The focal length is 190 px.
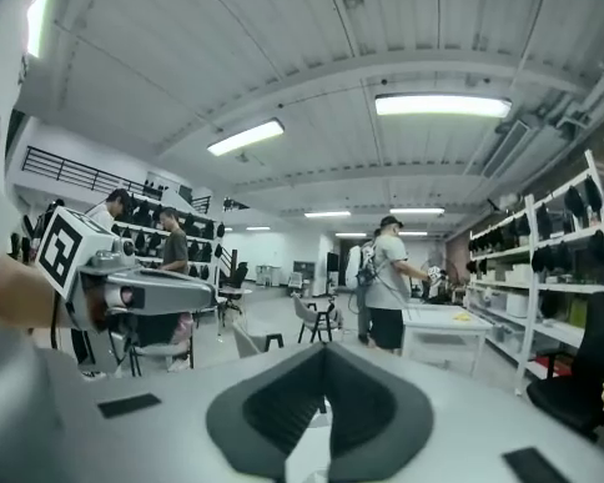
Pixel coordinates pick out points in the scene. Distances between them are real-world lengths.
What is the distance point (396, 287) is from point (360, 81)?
2021 millimetres

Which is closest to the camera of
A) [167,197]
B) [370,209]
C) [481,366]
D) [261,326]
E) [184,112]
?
[481,366]

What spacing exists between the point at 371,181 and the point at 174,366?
13.594 feet

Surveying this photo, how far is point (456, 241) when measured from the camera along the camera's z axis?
14.234 ft

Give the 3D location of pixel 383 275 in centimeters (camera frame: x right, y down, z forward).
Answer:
(69.5, 28.9, 148.1)

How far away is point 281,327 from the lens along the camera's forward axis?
3.37 metres

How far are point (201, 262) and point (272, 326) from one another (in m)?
1.77

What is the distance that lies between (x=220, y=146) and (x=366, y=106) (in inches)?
74.13

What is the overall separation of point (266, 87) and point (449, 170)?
290.4 cm

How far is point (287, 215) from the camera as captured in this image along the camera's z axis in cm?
529.6

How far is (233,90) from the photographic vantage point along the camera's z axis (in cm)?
177.5

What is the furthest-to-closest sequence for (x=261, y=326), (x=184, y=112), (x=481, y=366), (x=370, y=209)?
(x=370, y=209), (x=261, y=326), (x=184, y=112), (x=481, y=366)

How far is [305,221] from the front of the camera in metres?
5.27

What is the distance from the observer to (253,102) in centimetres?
174.0

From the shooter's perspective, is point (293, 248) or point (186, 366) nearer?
point (186, 366)

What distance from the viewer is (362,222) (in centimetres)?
514.3

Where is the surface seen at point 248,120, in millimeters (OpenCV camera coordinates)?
(-742, -1601, 2267)

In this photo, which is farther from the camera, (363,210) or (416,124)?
(363,210)

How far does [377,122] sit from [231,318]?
407.5 cm

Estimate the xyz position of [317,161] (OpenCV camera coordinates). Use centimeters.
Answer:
(24.9, -140.9, 316.0)

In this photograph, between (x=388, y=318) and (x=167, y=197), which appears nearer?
(x=388, y=318)

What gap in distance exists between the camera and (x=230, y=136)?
6.958ft

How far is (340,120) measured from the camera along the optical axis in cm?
210.8
